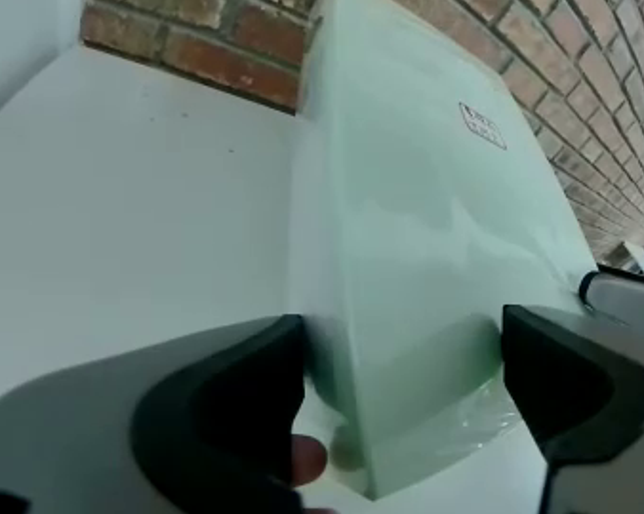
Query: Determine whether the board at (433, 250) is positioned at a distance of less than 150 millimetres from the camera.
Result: Yep.
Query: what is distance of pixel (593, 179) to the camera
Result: 564 millimetres or so.
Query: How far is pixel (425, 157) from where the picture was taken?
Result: About 103 millimetres from the camera.
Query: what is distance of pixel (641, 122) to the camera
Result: Approximately 394 millimetres.
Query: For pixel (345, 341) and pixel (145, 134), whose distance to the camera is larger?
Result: The more distant is pixel (145, 134).
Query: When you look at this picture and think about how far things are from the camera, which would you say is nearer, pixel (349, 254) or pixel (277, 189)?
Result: Pretty sure it's pixel (349, 254).
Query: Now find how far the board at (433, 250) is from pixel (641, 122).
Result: Roughly 866 millimetres.
